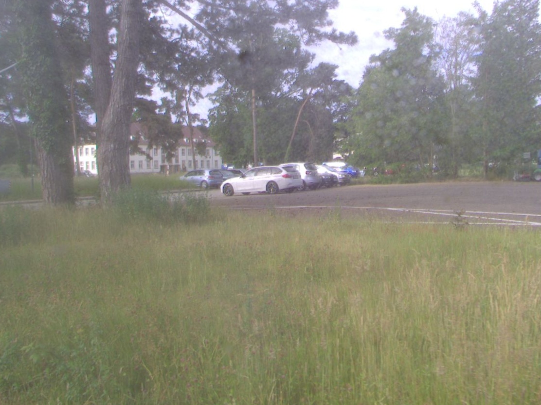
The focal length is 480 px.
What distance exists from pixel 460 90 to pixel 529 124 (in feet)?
15.5

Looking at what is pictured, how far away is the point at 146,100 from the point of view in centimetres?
4040

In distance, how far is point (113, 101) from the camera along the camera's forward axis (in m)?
12.1

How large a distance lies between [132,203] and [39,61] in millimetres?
5049

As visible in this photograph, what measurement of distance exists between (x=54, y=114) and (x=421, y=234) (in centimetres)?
927

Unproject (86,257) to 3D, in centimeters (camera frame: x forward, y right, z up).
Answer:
(612, -227, -65)

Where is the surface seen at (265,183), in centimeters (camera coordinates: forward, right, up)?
(2441, -22, 94)

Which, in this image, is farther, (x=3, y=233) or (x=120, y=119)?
(x=120, y=119)

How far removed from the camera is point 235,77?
16.7 meters

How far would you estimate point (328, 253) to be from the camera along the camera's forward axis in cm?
561

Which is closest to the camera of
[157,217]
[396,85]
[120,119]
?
[157,217]

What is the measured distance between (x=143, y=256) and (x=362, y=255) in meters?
2.84

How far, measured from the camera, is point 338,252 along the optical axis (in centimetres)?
581

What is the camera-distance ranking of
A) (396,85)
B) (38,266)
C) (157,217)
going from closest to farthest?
(38,266)
(157,217)
(396,85)

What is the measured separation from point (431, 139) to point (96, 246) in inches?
1010

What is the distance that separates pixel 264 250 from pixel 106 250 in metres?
2.28

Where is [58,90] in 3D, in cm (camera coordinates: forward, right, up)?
(1179, -512, 263)

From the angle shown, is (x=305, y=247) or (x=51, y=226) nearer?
(x=305, y=247)

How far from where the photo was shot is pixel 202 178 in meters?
36.6

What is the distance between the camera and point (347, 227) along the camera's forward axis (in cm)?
842

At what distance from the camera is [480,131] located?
28403 mm

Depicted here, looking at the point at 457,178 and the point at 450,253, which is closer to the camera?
the point at 450,253

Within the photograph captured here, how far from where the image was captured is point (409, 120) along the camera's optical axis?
29.8m
